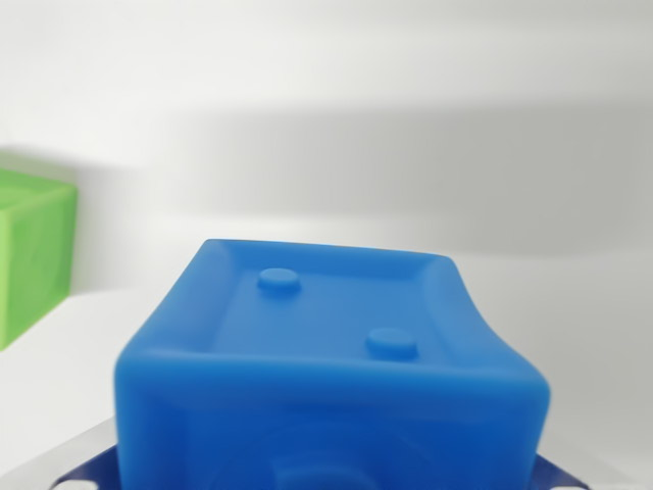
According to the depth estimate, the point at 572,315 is 24 cm from the camera.
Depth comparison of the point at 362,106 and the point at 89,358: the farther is the point at 89,358.
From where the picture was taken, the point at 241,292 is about 9 cm away.
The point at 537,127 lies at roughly 22 cm from the camera.
